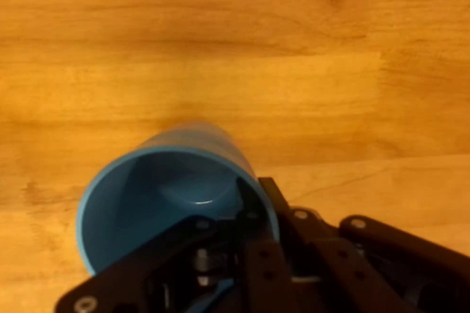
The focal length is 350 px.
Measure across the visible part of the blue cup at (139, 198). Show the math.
Physical span ≈ 6.5 cm
Edge pixels: (77, 211), (255, 176)
Span in the image = √((255 - 77)² + (211 - 176)²) = 181 px
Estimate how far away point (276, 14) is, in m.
0.213
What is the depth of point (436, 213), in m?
0.284
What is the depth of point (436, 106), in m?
0.247
